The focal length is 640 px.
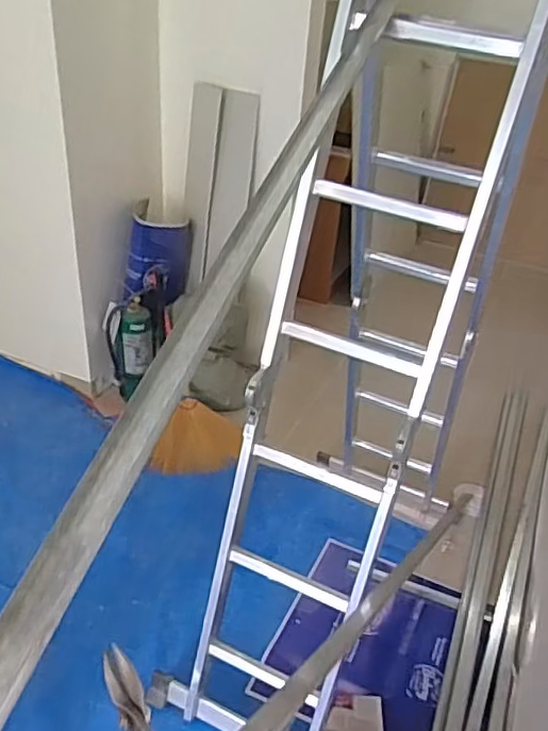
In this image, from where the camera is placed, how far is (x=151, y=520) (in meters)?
2.15

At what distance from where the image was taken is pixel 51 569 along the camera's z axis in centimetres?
44.4

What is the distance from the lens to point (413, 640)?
1931mm

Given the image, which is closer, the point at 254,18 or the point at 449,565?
the point at 449,565

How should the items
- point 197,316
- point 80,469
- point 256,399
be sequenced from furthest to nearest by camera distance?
1. point 80,469
2. point 256,399
3. point 197,316

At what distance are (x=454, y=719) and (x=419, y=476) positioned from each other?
95.5 cm

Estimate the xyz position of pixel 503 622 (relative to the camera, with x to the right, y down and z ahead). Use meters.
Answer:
(0.751, 0.845, 1.996)

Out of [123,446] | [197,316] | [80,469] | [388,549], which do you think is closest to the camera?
[123,446]

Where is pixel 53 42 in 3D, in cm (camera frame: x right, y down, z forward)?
(-70.2, -102.2, 221.6)

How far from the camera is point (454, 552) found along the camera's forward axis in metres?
2.22

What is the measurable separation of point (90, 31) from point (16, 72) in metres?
0.29

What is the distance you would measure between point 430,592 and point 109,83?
2.12 meters

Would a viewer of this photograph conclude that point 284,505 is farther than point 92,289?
No

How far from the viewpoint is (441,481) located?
2562 mm

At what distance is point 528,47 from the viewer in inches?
42.71

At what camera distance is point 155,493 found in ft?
7.48

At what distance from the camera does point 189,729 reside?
158.9 cm

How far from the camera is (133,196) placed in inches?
108.07

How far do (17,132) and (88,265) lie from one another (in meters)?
0.52

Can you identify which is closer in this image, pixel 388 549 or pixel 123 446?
pixel 123 446

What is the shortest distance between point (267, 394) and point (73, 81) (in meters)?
1.50

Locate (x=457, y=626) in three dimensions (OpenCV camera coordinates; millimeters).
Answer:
(586, 839, 1960)

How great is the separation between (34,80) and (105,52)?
27.7cm
